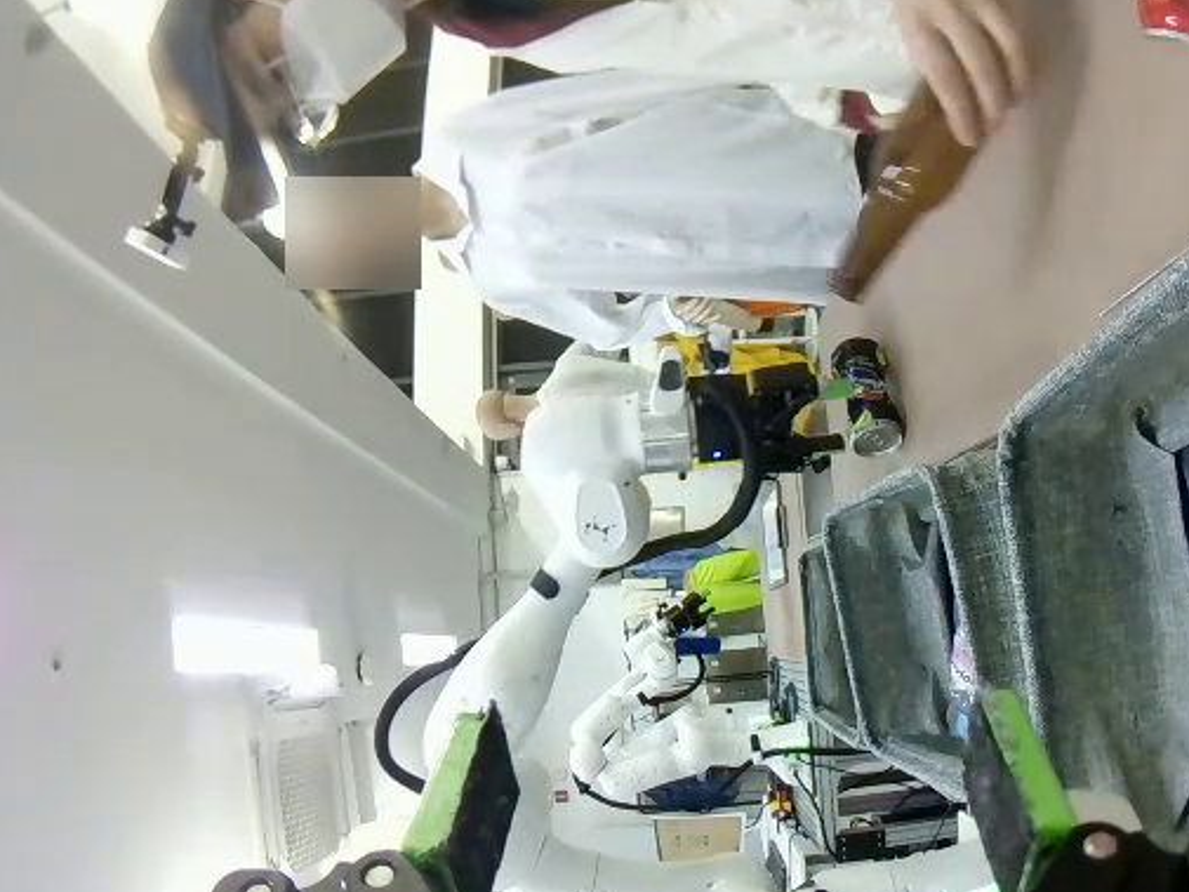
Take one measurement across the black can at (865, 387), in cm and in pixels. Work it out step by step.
Actual size ~ 12.5 cm
Opposite edges: (855, 340), (881, 452)
Size in pixels = sqrt((881 - 855)**2 + (452 - 340)**2) = 115 px
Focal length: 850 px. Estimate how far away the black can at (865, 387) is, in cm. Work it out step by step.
Depth = focal length * actual size / size in pixels = 850 * 12.5 / 115 = 92.4 cm
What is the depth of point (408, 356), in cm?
517.0
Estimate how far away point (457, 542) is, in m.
5.04
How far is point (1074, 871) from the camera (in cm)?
8.7
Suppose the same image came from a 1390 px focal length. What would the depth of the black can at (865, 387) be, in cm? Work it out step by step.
Depth = focal length * actual size / size in pixels = 1390 * 12.5 / 115 = 151.1 cm
